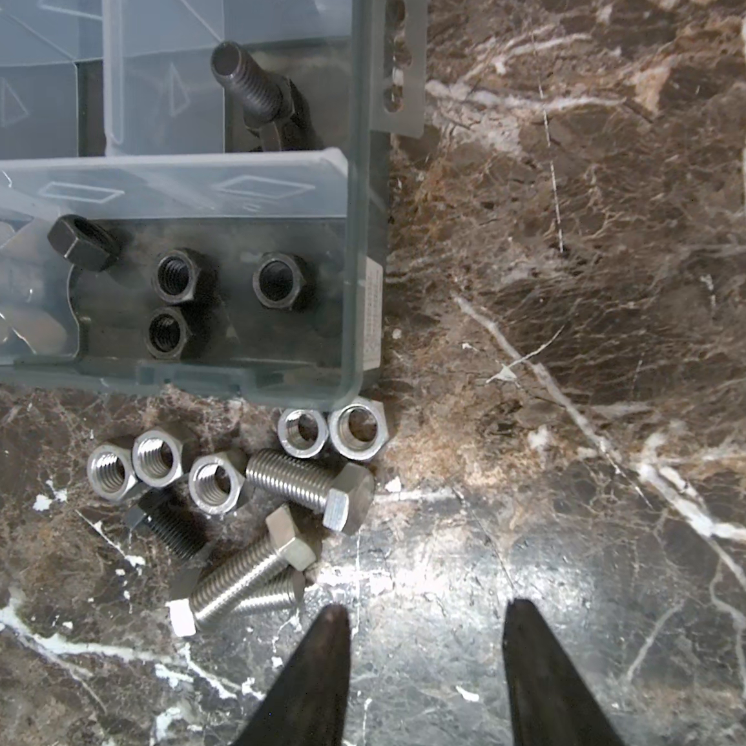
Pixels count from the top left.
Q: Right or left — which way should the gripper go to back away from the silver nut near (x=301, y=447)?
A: right
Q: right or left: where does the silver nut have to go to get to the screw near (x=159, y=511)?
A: left
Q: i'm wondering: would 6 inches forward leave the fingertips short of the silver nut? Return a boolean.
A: false
